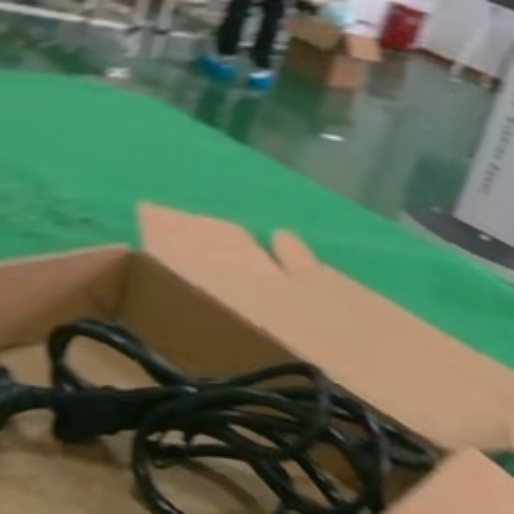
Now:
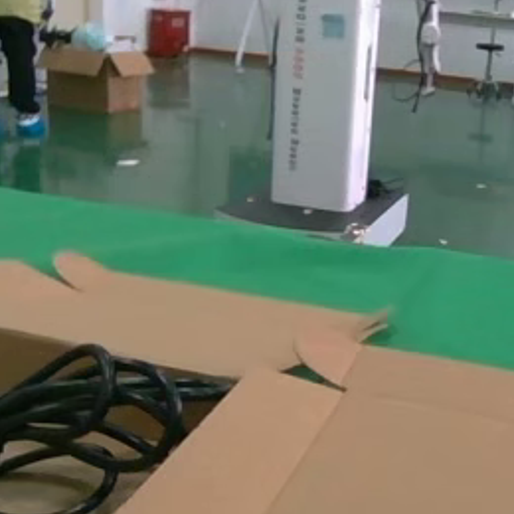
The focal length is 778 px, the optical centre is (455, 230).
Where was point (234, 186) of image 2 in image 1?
[415, 188]
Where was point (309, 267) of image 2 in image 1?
[508, 321]
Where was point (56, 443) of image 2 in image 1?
[248, 456]
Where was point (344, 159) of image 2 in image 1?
out of view
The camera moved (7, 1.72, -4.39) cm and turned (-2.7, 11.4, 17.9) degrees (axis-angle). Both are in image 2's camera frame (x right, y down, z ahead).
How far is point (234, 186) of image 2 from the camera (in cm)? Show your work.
Same point in image 1: (415, 188)
Lens distortion: small
Without the rotation = (415, 188) rotated by (2.7, -11.4, -17.9) degrees = (241, 189)
Shift in x = 241 − 234 = 7 px, too small to triangulate
Depth ≈ 377.4 cm
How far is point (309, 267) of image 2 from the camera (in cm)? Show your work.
Same point in image 1: (508, 321)
Lens distortion: small
Without the rotation = (508, 321) rotated by (2.7, -11.4, -17.9) degrees = (375, 288)
Shift in x = 375 − 309 = 66 px
Pixels from centre = 375 − 455 = -80 px
Depth = (focal length × move right − pixels from centre × move ahead) / shift = (778 × 7 − (-80) × (-4.39)) / 66 = (5446 − 351.2) / 66 = 5094.8 / 66 = 77.2 cm
